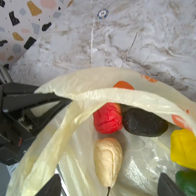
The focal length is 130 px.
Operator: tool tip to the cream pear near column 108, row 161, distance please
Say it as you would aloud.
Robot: Sixteen centimetres
